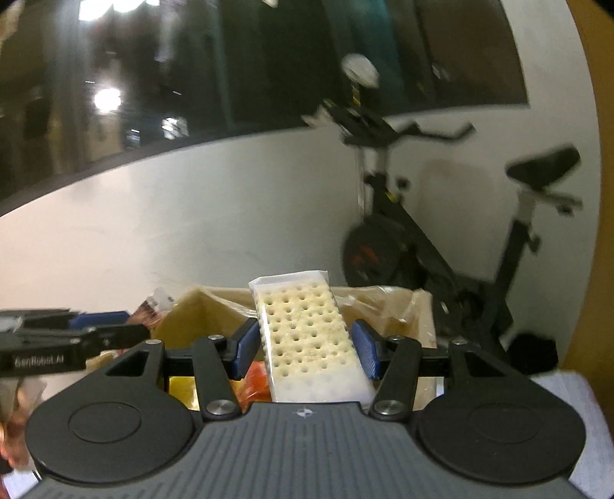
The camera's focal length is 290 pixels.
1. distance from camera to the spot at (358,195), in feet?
4.9
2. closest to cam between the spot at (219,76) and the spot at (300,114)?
spot at (219,76)
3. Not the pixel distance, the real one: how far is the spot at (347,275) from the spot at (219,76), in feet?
3.8
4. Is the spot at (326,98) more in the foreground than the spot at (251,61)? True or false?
False
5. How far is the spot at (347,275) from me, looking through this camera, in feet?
4.6
